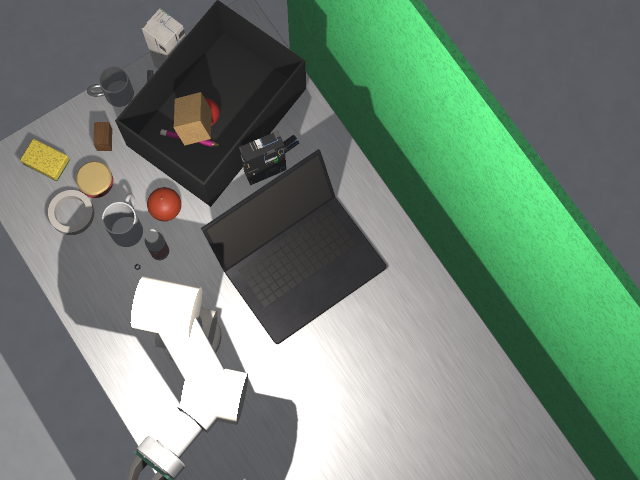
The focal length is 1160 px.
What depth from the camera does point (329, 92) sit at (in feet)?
10.825

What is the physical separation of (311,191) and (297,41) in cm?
74.2

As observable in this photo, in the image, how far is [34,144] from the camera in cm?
279.1

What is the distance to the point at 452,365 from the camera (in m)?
2.686

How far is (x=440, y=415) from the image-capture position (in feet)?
8.713

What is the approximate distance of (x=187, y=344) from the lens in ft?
7.495

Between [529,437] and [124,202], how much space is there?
3.517ft

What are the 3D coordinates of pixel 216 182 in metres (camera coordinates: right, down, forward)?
(-0.240, -0.133, 2.694)

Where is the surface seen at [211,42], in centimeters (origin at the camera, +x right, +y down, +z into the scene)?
(-26.8, -48.8, 287.1)

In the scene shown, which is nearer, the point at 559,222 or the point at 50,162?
the point at 559,222

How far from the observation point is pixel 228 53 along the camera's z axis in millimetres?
2886

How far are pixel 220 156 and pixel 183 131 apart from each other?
0.155m

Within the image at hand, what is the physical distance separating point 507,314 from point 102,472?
1.331 metres

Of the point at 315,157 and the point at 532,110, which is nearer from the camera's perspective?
the point at 315,157

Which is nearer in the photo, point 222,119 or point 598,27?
point 222,119

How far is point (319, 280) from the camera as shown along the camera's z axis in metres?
2.726

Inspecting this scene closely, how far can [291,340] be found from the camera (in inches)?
106.32
